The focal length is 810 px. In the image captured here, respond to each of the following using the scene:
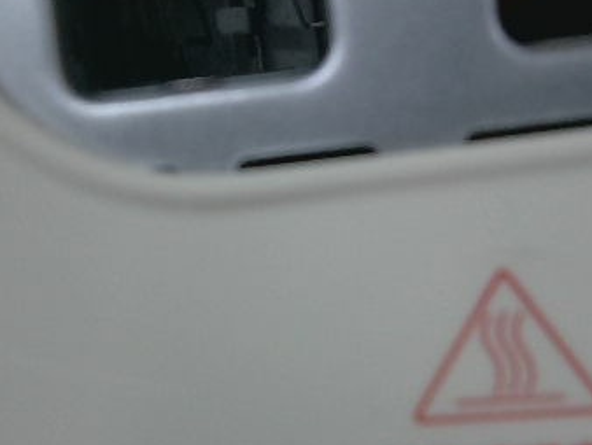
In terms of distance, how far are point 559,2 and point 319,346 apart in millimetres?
55

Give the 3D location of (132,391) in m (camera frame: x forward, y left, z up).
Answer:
(0.077, 0.015, -0.016)

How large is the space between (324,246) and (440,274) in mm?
11

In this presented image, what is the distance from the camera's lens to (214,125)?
80 millimetres

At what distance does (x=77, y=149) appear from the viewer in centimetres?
7.8

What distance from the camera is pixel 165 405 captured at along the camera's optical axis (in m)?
0.077

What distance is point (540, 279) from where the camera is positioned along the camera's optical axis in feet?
0.243

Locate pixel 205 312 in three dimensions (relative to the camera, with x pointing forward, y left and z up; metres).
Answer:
(0.076, 0.008, -0.008)

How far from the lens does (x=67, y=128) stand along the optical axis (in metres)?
0.079

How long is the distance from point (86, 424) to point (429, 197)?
0.039m

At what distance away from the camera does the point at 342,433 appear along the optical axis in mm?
75

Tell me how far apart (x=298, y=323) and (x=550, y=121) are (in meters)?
0.031

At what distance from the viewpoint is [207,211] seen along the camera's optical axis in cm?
7.6

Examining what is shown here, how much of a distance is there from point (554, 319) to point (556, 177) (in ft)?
0.043

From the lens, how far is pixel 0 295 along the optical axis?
7.7 centimetres

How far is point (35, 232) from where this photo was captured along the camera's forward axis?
0.251 feet

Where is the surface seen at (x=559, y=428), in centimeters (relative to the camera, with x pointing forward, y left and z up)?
(7.4, -2.5, -1.9)

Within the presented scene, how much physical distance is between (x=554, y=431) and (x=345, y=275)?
2.4 centimetres
